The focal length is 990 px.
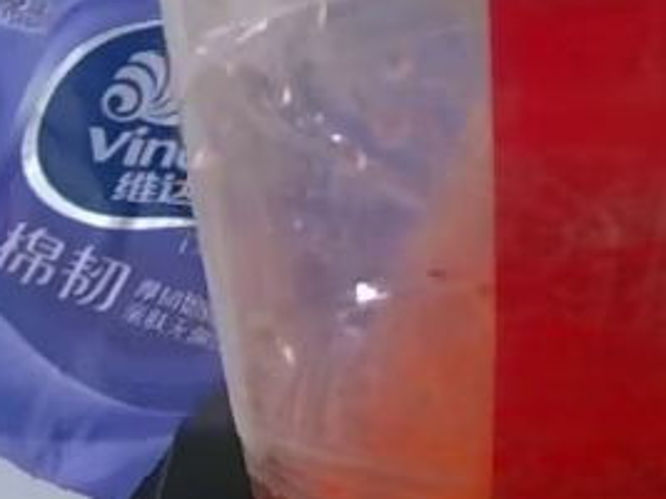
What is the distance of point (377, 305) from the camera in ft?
0.191

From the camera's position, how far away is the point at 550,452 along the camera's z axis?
0.057 meters

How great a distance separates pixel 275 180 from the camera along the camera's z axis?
0.061 meters

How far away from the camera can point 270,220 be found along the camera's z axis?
6.2 centimetres

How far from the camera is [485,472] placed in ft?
0.189

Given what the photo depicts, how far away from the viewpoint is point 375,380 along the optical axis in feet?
0.193

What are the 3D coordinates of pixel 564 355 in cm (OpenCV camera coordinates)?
(1.3, 0.6, 5.5)

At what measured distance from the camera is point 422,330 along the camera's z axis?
57mm

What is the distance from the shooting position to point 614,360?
55mm

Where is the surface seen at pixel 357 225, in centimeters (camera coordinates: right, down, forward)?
(0.2, -0.1, 5.9)

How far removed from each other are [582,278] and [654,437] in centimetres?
1.1

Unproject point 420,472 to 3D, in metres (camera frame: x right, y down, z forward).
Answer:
(0.005, 0.013, 0.059)

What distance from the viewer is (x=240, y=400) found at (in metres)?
0.067
